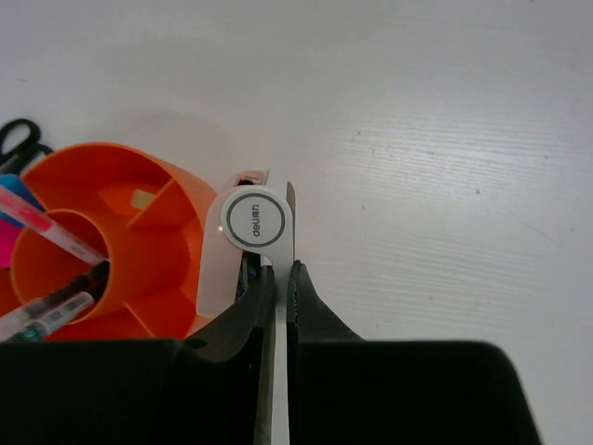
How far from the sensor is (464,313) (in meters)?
0.278

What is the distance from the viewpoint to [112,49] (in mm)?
331

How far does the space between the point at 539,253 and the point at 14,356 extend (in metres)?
0.317

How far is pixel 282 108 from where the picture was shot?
30.5 centimetres

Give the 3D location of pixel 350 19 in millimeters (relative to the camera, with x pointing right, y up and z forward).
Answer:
(44, 167, 301)

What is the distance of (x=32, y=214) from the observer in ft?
0.612

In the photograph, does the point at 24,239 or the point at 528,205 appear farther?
the point at 528,205

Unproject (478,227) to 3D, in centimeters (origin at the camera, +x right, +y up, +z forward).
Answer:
(14.0, -0.4, 27.9)

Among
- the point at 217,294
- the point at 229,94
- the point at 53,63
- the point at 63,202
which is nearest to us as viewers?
the point at 217,294

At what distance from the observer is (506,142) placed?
27.9cm

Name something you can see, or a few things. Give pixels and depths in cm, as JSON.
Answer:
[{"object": "pinkish sharpener", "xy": [250, 222], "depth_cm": 13.2}]

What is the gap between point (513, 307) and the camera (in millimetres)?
273

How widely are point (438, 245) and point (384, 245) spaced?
0.135ft

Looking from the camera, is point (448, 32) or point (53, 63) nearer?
point (448, 32)

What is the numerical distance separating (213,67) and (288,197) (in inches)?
8.91

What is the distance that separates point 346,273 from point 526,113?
18.5 centimetres

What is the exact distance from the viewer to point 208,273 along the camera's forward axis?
14.2cm

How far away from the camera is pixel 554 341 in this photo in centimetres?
26.8
